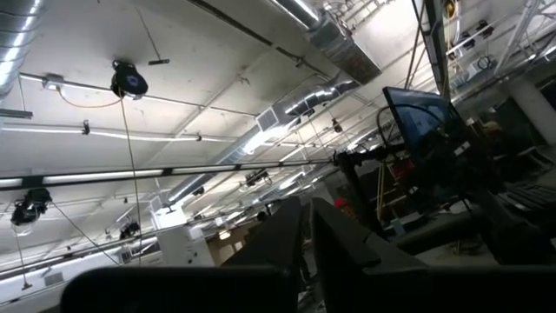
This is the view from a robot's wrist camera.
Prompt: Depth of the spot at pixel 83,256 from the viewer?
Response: Roughly 4.27m.

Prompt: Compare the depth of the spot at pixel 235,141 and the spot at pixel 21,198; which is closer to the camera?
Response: The spot at pixel 21,198.

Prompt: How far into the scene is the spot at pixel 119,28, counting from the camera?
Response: Roughly 1.95m.

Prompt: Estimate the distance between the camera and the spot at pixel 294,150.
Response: Roughly 5.05m.

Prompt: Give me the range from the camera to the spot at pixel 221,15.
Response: Roughly 2.23m.

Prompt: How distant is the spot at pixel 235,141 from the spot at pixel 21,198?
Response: Roughly 2.48m.

